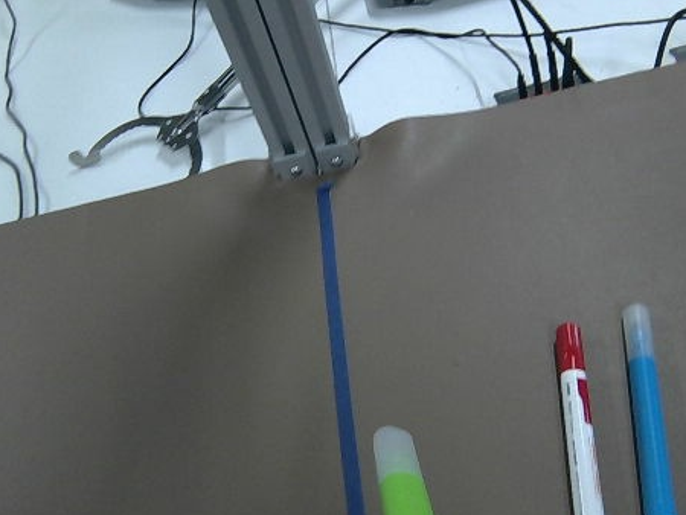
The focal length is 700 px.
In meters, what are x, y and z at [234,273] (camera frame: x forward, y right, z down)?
(0.524, -0.080, 0.012)

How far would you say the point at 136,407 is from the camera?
47.4cm

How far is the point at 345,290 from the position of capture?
1.620ft

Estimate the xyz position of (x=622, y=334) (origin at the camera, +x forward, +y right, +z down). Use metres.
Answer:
(0.428, 0.174, 0.048)

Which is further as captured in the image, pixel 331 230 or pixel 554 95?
pixel 554 95

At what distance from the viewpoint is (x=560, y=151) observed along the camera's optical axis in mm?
526

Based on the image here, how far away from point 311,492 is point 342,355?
0.298 ft

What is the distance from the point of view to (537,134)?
0.541m

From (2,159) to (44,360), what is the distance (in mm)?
420

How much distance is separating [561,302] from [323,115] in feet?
0.691

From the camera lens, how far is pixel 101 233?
57.9cm

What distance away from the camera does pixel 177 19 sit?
934 millimetres

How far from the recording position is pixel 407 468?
0.768 feet

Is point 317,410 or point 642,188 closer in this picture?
point 317,410

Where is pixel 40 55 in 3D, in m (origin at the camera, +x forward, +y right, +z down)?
(0.954, -0.397, -0.266)

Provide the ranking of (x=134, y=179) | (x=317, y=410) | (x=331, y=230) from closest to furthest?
(x=317, y=410) → (x=331, y=230) → (x=134, y=179)

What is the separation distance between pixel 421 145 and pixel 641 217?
0.176 m

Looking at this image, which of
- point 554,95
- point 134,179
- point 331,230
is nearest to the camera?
point 331,230

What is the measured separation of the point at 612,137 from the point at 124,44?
655 mm

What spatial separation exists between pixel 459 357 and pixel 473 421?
44mm

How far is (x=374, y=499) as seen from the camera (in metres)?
0.402

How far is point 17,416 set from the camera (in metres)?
0.491

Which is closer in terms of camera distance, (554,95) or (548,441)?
(548,441)
